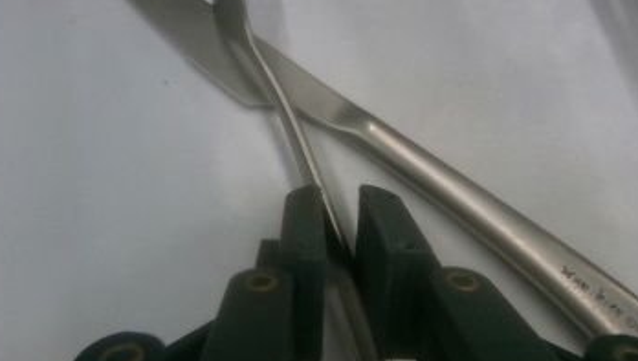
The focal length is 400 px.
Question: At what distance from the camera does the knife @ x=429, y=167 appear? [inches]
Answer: 4.6 in

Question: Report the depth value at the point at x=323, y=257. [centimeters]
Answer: 7.1 cm

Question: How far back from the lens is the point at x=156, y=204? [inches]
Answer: 4.5 in

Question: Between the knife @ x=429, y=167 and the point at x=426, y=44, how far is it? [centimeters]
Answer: 4.7 cm

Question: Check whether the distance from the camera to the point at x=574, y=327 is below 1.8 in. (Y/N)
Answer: N

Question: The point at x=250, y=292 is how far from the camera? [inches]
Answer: 2.5 in

